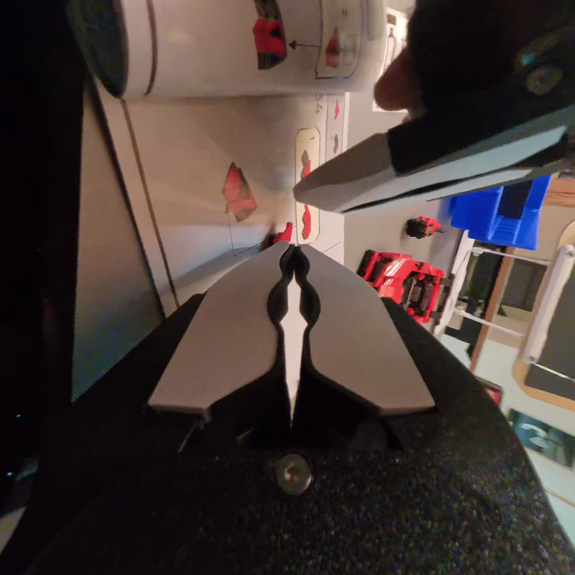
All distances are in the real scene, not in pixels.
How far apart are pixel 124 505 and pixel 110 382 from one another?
0.030 metres

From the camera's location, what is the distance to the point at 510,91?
2.44 inches

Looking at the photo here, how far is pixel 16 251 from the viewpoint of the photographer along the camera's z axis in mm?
76

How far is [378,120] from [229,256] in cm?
14.3

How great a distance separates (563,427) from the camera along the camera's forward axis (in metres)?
3.770

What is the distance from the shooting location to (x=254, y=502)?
0.162 feet

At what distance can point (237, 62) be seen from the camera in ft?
0.259

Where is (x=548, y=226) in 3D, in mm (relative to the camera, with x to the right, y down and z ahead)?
(2338, -559, 2548)

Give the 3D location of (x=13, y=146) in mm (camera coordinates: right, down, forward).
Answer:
(-62, -33, 69)

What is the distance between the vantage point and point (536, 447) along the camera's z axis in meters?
3.985

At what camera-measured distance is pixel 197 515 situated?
4.8cm

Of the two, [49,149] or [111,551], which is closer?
[111,551]

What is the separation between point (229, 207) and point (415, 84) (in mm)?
76

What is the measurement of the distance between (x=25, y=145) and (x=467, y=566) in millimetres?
115

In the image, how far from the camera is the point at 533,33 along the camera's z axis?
0.062 meters

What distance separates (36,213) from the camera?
0.250 ft

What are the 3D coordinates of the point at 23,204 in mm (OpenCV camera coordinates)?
(-64, -21, 74)

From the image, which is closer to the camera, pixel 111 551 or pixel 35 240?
pixel 111 551

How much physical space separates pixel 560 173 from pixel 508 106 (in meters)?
3.114

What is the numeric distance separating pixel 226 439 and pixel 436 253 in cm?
44.2
